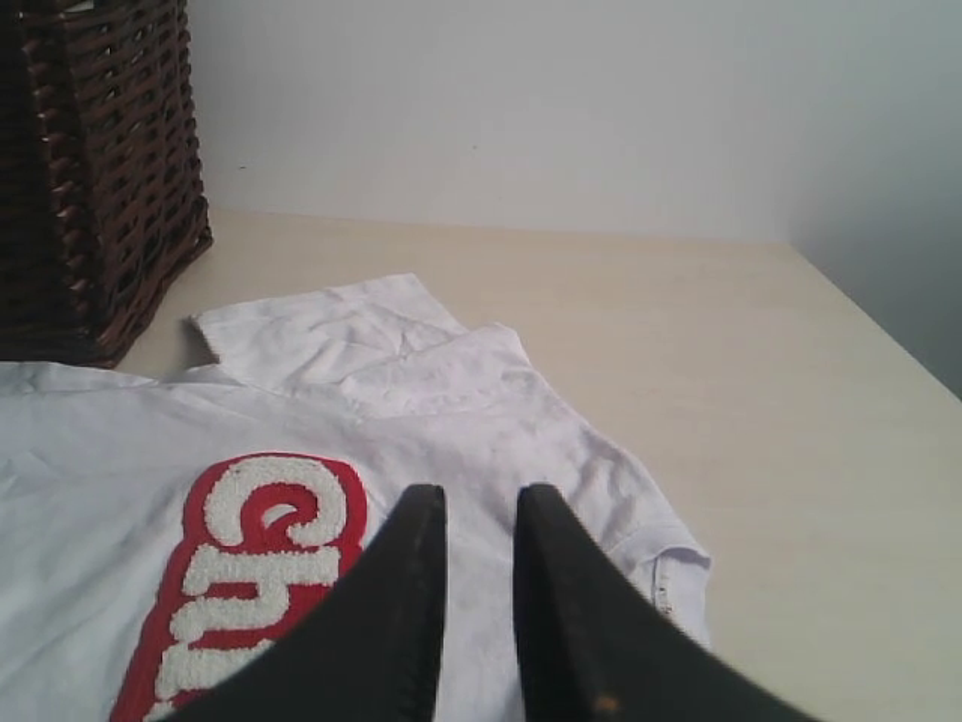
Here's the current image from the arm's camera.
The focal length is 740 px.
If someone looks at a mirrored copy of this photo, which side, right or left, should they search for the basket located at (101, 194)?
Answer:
Right.
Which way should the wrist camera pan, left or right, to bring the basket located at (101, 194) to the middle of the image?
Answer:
Left.
